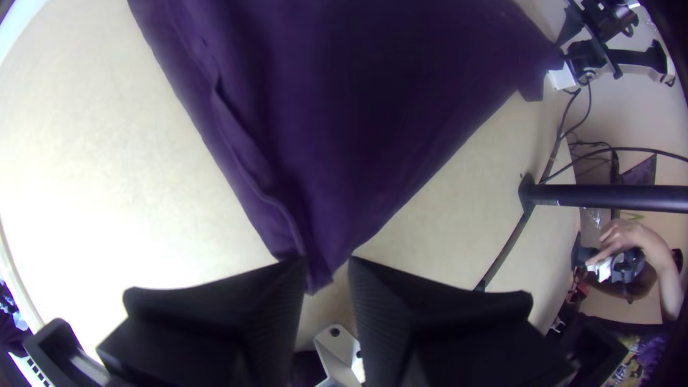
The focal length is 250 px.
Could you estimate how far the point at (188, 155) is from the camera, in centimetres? 16.4 cm
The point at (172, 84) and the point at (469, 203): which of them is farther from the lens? the point at (469, 203)
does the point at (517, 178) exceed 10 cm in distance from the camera yes
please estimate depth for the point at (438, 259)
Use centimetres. 22.0 cm
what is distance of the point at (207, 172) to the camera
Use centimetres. 16.8 cm
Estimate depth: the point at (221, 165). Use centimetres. 16.9 cm
